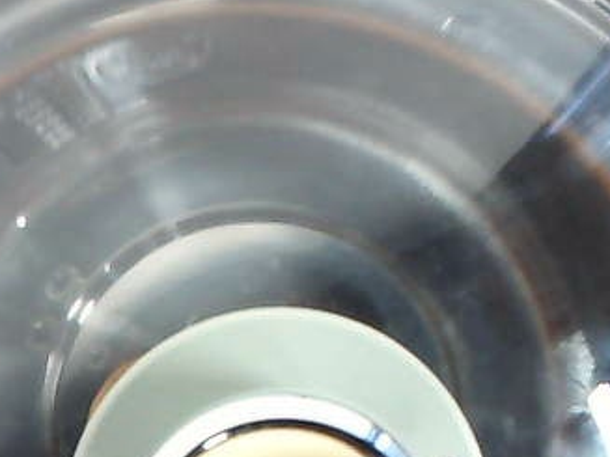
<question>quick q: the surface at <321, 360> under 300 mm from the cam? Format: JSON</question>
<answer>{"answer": true}</answer>
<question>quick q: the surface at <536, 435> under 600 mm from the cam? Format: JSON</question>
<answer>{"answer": true}</answer>
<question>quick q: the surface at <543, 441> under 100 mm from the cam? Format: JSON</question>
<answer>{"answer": false}</answer>
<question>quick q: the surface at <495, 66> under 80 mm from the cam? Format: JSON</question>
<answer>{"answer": false}</answer>
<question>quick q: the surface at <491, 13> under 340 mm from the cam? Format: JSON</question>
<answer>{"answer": true}</answer>
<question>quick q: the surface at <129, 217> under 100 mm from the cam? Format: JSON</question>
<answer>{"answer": false}</answer>
